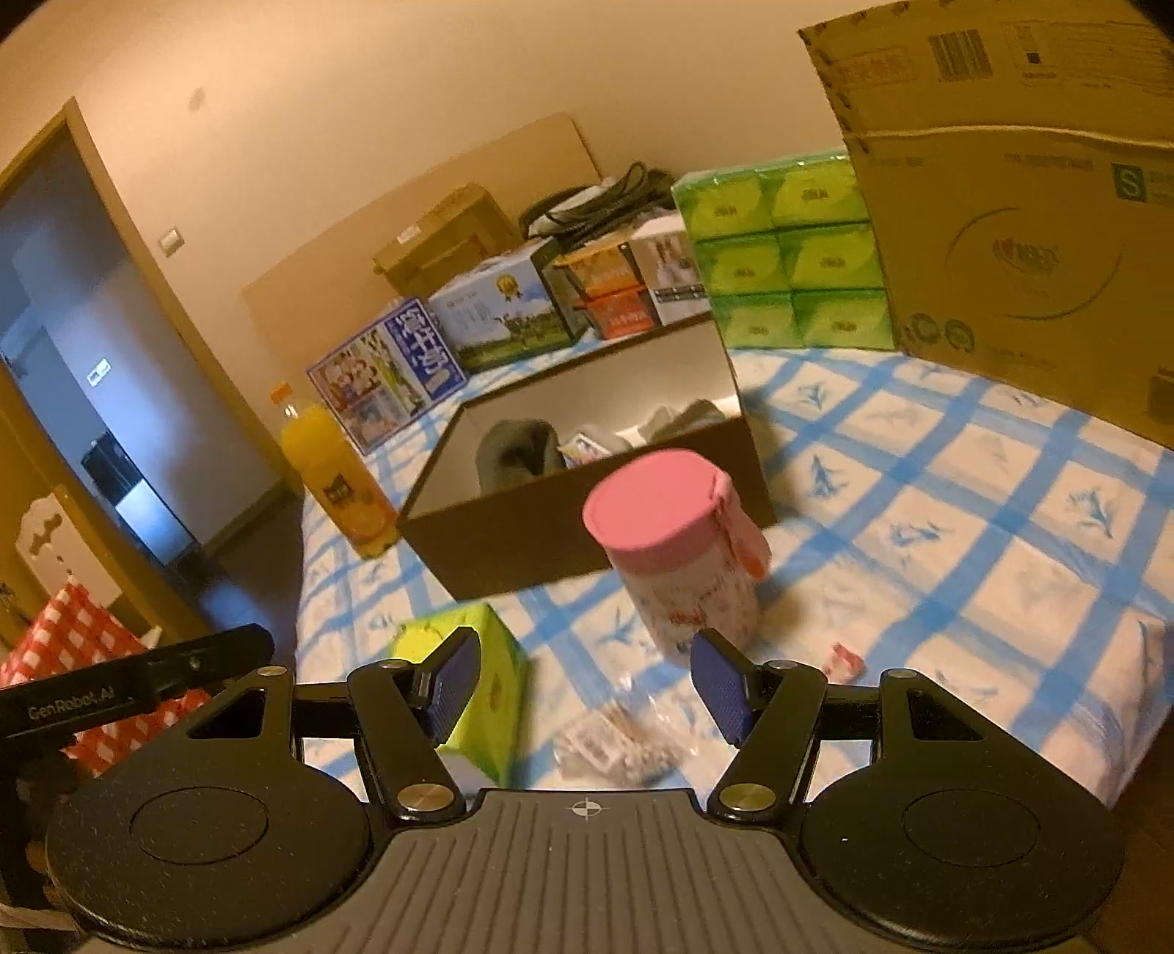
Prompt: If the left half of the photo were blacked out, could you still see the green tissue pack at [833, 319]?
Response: Yes.

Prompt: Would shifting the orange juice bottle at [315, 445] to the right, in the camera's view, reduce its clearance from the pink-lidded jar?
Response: Yes.

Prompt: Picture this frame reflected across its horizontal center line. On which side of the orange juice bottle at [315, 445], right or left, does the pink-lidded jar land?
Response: Right.

